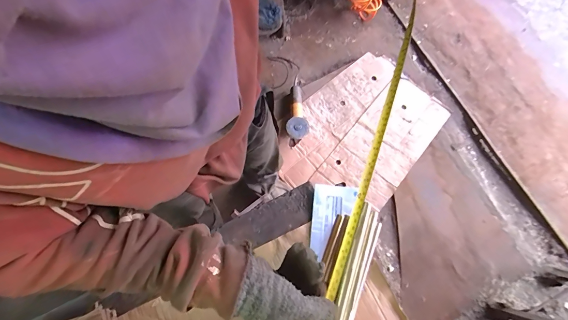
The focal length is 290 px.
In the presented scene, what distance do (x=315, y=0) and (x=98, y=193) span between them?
1523mm

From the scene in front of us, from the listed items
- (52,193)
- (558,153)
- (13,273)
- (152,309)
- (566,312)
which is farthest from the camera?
(558,153)

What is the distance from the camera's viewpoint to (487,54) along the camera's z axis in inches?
55.26

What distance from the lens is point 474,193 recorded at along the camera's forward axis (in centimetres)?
125.3

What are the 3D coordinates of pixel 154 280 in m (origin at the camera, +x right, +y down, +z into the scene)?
(-0.140, 0.130, 0.317)

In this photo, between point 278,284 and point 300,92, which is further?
point 300,92

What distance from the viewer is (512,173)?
1.264 metres

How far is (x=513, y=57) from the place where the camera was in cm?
137.3

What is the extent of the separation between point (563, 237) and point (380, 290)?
1.143 m

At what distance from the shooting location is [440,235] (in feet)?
3.937

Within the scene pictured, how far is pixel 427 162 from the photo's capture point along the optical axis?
1236 mm

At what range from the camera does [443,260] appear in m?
1.184

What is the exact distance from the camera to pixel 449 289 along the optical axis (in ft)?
3.799

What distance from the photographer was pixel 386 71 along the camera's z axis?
1364 millimetres

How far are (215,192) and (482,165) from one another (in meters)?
1.169

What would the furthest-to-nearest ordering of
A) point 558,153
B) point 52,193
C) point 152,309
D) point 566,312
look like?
point 558,153 > point 566,312 > point 152,309 > point 52,193

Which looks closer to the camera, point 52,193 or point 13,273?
point 52,193

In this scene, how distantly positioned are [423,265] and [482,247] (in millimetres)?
248

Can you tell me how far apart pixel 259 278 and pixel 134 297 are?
365 millimetres

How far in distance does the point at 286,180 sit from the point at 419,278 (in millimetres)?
666

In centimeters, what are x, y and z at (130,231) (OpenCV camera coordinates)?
(-17.5, 8.1, 33.4)

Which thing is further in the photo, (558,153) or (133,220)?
(558,153)

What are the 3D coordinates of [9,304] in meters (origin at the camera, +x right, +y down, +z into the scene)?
(-1.071, 0.561, 1.143)
